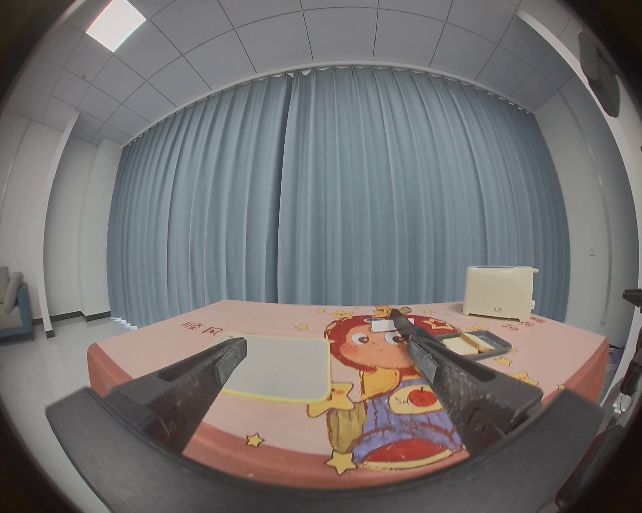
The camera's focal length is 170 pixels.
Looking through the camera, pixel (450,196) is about 1.099 metres away.
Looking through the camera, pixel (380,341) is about 0.366 metres away.
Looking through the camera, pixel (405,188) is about 1.139 metres away.
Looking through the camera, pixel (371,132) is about 1.191 metres away.
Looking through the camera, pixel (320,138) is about 1.229 metres away.
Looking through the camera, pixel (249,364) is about 0.270 metres away.
